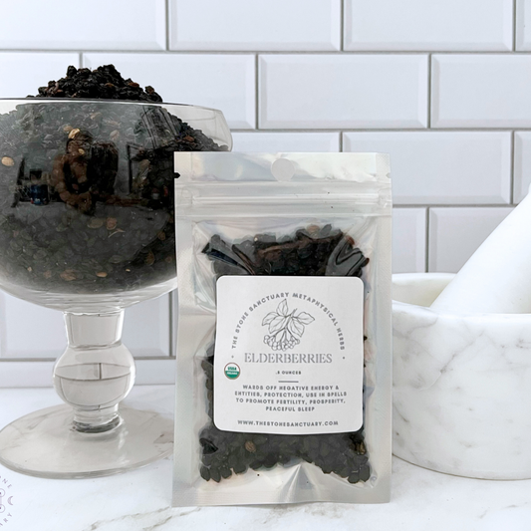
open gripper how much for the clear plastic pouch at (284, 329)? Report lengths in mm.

75

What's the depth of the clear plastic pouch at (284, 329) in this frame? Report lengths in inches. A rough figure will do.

12

